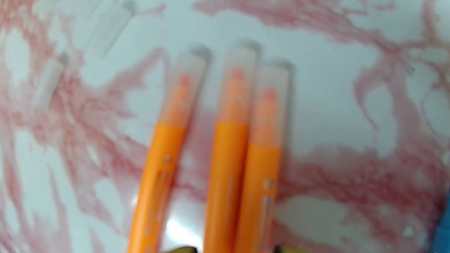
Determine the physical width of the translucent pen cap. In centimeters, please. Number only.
1.5
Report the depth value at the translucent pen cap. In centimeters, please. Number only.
13.1
